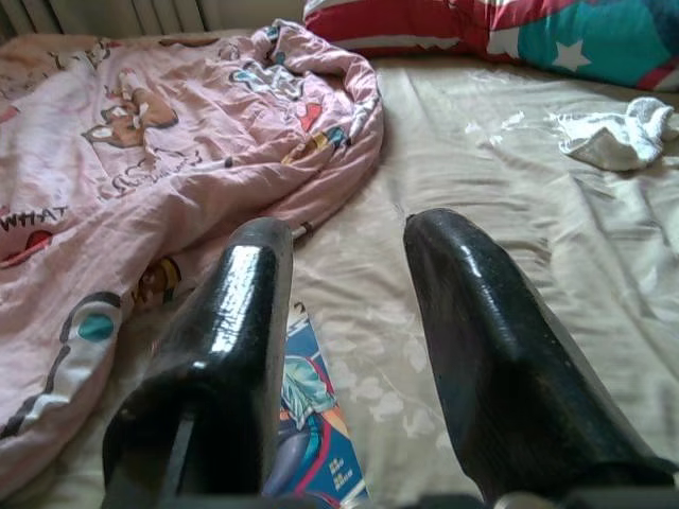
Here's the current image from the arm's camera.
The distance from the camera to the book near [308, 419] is 31.6 cm.
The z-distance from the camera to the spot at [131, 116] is 77.0 cm.
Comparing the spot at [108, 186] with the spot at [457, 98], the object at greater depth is the spot at [457, 98].
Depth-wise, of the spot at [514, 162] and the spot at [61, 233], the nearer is the spot at [61, 233].
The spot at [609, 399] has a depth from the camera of 6.8 cm.
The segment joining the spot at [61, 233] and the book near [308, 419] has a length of 33.7 cm.
